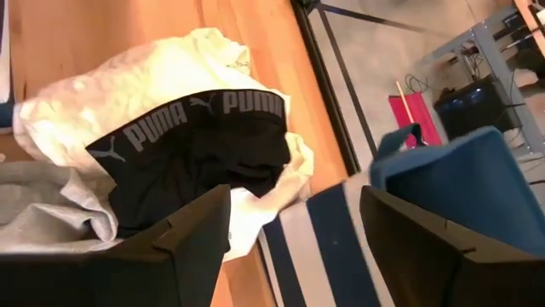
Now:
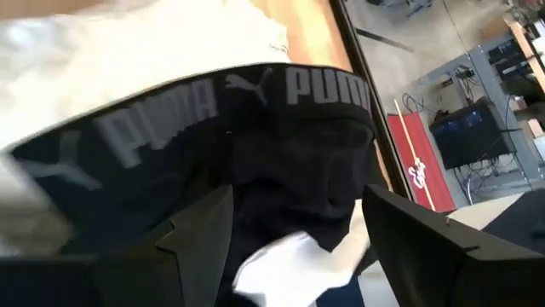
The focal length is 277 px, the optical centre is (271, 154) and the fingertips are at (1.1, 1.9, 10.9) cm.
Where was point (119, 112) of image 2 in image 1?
[133, 125]
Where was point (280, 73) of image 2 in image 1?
[220, 95]
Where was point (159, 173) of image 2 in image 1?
[154, 154]
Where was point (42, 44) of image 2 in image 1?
[90, 89]
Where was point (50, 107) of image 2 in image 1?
[98, 124]
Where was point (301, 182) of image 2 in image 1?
[230, 156]
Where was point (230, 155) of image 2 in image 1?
[193, 143]
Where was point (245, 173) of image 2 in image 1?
[201, 153]
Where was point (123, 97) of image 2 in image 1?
[134, 118]
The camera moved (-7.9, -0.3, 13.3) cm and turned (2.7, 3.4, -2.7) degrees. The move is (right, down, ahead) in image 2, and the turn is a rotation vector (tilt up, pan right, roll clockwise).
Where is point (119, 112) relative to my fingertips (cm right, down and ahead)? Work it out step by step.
In image 1: (133, 125)
Lens distortion: small
Corrected for the turn = (133, 125) rotated by (-2.7, -3.4, 2.7) degrees = (114, 130)
Disparity in y = 130 - 112 = 18 px
Pixels from centre = 130 - 154 = -24 px
Depth = (focal length * move down - pixels from centre * move ahead) / disparity = (277 * (-0.3) - (-24) * 13.3) / 18 = (-83.1 - (-319.2)) / 18 = 236.1 / 18 = 13.1 cm
Right of the camera = (x - centre x) * depth / focal length = (119 - 271) * 13.1 / 277 = -7.2 cm
Down from the camera = (y - centre y) * depth / focal length = (112 - 154) * 13.1 / 277 = -2.0 cm
From the fingertips = (right, down, depth) - fingertips = (-7.2, -2.0, 13.1) - (1.1, 1.9, 10.9) = (-8.3, -3.9, 2.2) cm
Would closing now pinch that exact spot? no
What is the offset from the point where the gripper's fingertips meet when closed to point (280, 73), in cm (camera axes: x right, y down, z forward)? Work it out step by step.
In image 1: (220, 95)
Lens distortion: small
Corrected for the turn = (220, 95) rotated by (-2.7, -3.4, 2.7) degrees = (206, 105)
Disparity in x = 206 - 280 = -74 px
Pixels from centre = 206 - 271 = -65 px
Depth = (focal length * move right - pixels from centre * move ahead) / disparity = (277 * (-7.9) - (-65) * 13.3) / (-74) = (-2188.3 - (-864.5)) / (-74) = -1323.8 / (-74) = 17.9 cm
Right of the camera = (x - centre x) * depth / focal length = (280 - 271) * 17.9 / 277 = 0.6 cm
Down from the camera = (y - centre y) * depth / focal length = (73 - 154) * 17.9 / 277 = -5.2 cm
From the fingertips = (right, down, depth) - fingertips = (0.6, -5.2, 17.9) - (1.1, 1.9, 10.9) = (-0.5, -7.1, 7.0) cm
Would closing now pinch that exact spot? no
